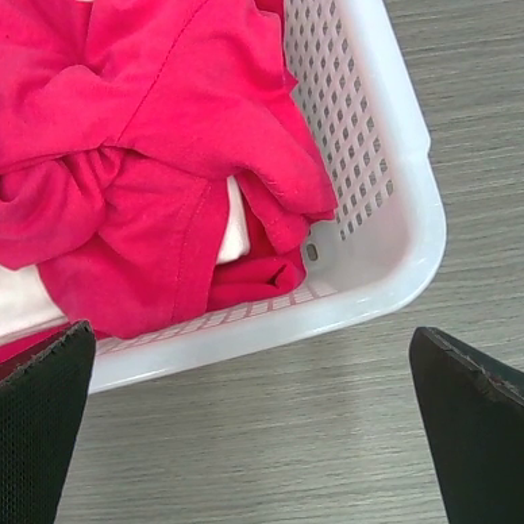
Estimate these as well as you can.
Q1. Sideways adjustment for the basket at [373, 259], in millimetres?
A1. 53 mm to the right

Q2. How much further along its pointing direction must the tool tip go to reach the level of the basket, in millimetres?
A2. 81 mm

